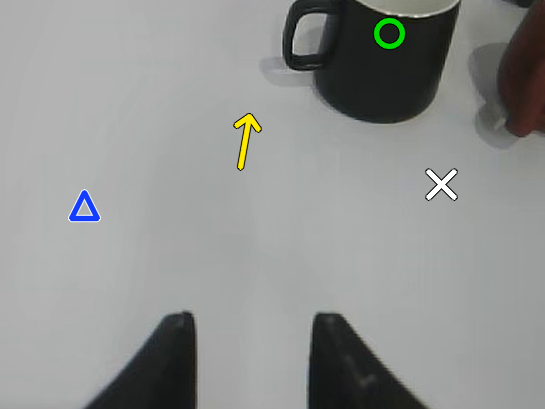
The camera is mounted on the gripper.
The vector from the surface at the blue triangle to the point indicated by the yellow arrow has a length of 5.2 inches.
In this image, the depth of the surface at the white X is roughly 15.9 inches.
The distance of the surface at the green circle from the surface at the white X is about 4.0 inches.
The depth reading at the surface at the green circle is 14.7 inches.
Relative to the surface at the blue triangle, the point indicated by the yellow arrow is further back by 2.6 inches.
